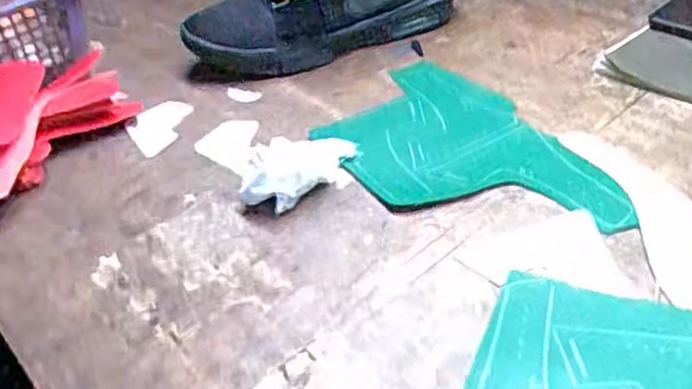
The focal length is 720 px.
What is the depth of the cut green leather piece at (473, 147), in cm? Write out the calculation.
Edge pixels: (308, 133), (638, 224)
Physical size ~ 29.0 cm
Size in the image = sqrt((638 - 308)**2 + (224 - 133)**2) = 342 px
Distance = focal length * physical size / size in the image = 720 * 29.0 / 342 = 61.1 cm
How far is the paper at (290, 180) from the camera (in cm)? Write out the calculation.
Edge pixels: (240, 199), (356, 145)
Physical size ~ 10.4 cm
Size in the image = sqrt((356 - 240)**2 + (199 - 145)**2) = 128 px
Distance = focal length * physical size / size in the image = 720 * 10.4 / 128 = 58.5 cm
